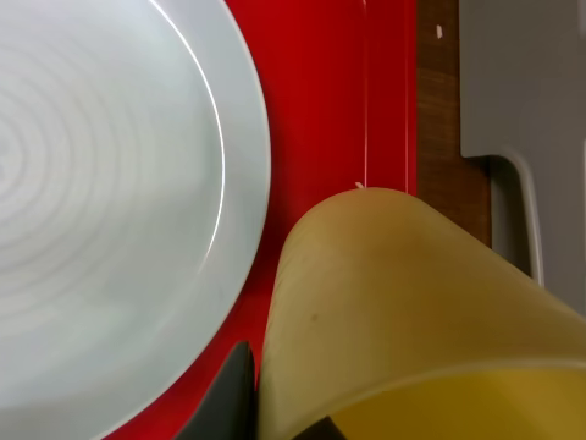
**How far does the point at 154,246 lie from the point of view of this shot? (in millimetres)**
133 millimetres.

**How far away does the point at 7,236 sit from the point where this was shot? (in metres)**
0.117 metres.

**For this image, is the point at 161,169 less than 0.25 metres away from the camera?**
Yes.

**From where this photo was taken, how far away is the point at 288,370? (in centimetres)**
6.8 centimetres.

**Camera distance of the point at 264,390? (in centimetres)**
7.0 centimetres.

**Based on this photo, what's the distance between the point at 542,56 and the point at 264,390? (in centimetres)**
17.0 centimetres.

